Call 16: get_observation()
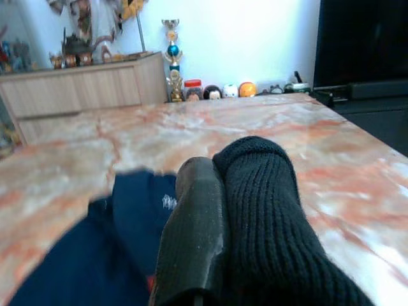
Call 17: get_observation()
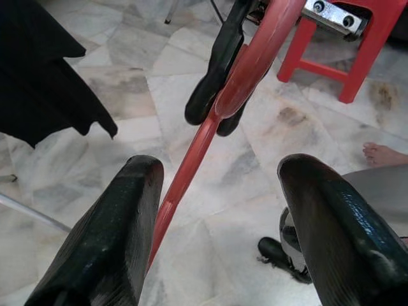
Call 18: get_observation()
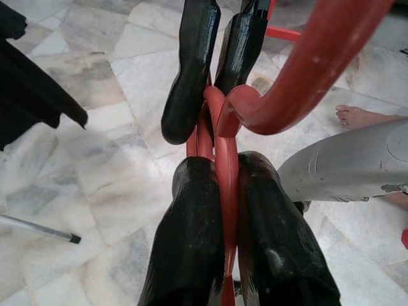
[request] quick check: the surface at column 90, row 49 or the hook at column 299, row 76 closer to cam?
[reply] The surface at column 90, row 49 and the hook at column 299, row 76 differ in depth, and the closer of them is the hook at column 299, row 76.
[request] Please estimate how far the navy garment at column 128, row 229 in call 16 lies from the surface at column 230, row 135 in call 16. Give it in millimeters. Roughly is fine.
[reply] The distance separating the navy garment at column 128, row 229 in call 16 and the surface at column 230, row 135 in call 16 is roughly 395 mm.
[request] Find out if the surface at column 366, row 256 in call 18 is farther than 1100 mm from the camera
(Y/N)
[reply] N
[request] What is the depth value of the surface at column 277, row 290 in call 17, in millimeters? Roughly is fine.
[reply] The surface at column 277, row 290 in call 17 lies at roughly 752 mm from the camera.
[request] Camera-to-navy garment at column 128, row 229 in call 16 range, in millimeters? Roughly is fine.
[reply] The estimated depth of the navy garment at column 128, row 229 in call 16 from the camera is 269 mm.
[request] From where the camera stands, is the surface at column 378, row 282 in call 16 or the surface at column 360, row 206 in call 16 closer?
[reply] Looking at the surface at column 378, row 282 in call 16 and the surface at column 360, row 206 in call 16, what sits nearer the lens is the surface at column 378, row 282 in call 16.
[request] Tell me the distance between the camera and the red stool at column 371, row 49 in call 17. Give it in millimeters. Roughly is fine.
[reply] Along the camera's viewing axis, the red stool at column 371, row 49 in call 17 is 876 mm out.
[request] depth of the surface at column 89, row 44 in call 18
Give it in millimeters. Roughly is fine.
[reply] Relative to the camera, the surface at column 89, row 44 in call 18 sits at a depth of 1118 mm.
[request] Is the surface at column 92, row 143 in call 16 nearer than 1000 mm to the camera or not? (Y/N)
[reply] Y
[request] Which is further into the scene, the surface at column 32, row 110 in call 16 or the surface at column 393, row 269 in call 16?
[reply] Comparing how far the surface at column 32, row 110 in call 16 and the surface at column 393, row 269 in call 16 are from the camera, the farther is the surface at column 32, row 110 in call 16.
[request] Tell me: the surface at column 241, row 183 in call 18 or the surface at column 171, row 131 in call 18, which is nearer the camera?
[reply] The surface at column 241, row 183 in call 18 and the surface at column 171, row 131 in call 18 differ in depth, and the closer of them is the surface at column 241, row 183 in call 18.
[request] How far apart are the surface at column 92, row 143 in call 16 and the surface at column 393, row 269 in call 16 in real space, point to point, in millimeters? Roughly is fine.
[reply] The real-world distance between the surface at column 92, row 143 in call 16 and the surface at column 393, row 269 in call 16 is approximately 644 mm.
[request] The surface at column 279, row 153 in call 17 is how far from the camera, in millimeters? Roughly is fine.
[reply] Relative to the camera, the surface at column 279, row 153 in call 17 sits at a depth of 953 mm.
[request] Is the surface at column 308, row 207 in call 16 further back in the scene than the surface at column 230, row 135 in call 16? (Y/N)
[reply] N
